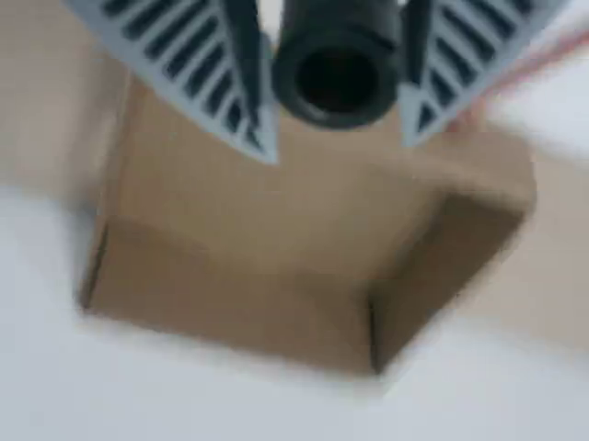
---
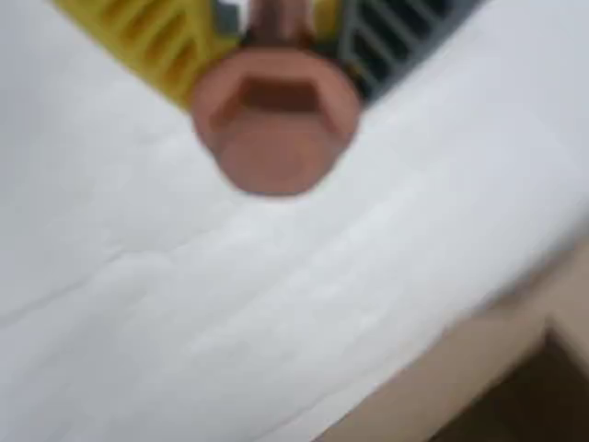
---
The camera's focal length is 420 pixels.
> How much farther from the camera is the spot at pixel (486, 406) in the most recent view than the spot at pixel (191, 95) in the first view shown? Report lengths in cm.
16.5
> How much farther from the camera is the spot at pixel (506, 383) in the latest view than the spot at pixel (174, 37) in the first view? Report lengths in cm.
16.9
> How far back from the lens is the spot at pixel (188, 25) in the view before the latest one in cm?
8.5
